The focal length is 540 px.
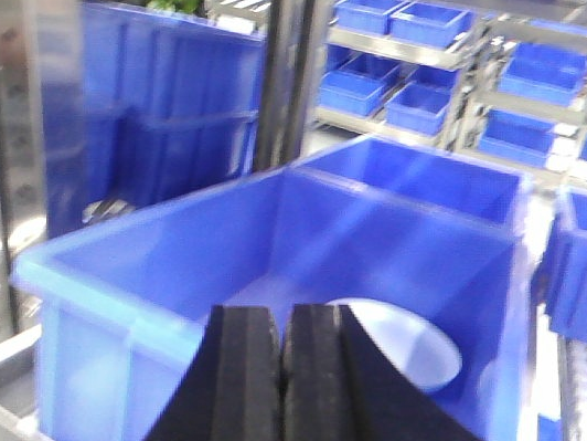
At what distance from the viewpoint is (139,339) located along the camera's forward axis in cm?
36.5

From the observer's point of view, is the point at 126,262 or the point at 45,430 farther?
the point at 126,262

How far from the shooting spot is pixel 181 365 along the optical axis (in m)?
0.36

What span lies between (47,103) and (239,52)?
550 mm

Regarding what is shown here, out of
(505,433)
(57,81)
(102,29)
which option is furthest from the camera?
(102,29)

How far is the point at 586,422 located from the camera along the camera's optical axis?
65.7 cm

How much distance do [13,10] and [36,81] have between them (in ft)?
0.20

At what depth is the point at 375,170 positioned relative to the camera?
1.18 metres

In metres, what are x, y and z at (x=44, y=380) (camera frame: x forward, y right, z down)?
(0.421, -0.189, 0.121)

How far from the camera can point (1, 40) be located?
45.2cm

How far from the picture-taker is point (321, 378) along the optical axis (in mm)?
96

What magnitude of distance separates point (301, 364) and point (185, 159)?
898 mm

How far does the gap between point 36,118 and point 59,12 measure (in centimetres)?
9.6

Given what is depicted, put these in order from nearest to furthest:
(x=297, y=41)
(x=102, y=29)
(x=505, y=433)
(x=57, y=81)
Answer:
(x=505, y=433)
(x=57, y=81)
(x=102, y=29)
(x=297, y=41)

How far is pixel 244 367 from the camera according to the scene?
9.4cm

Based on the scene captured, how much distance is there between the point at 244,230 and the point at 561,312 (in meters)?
0.50

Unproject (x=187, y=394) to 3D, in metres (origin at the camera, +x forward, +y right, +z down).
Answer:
(0.088, -0.017, 0.027)

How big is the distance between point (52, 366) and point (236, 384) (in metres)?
0.38

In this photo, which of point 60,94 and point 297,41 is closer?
point 60,94

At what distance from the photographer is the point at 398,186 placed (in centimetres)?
117.4

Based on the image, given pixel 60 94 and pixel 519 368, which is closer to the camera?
pixel 519 368

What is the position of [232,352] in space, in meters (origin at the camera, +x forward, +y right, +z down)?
(0.099, -0.011, 0.023)

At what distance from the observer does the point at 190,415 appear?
0.269 feet
